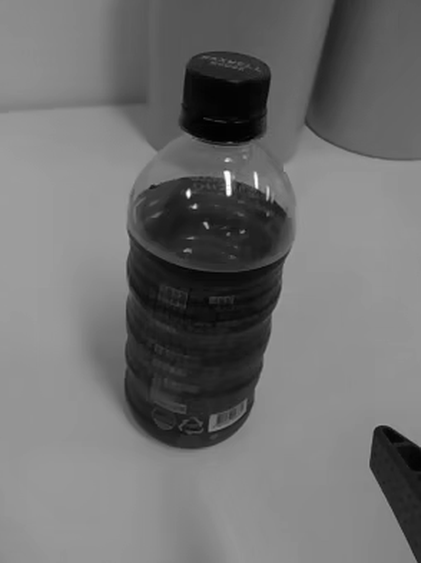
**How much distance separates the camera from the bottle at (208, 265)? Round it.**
Roughly 21 centimetres.

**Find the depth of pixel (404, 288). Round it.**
Roughly 40 centimetres.

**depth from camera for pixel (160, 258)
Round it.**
Roughly 22 centimetres.

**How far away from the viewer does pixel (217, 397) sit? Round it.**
Roughly 26 centimetres.

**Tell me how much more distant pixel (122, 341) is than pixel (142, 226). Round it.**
Roughly 12 centimetres.

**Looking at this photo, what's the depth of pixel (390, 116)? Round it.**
Roughly 54 centimetres.

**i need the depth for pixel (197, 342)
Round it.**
Roughly 24 centimetres.

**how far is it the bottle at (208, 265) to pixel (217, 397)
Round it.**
Roughly 8 centimetres.

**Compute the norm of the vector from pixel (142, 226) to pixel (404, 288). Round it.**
Roughly 25 centimetres.

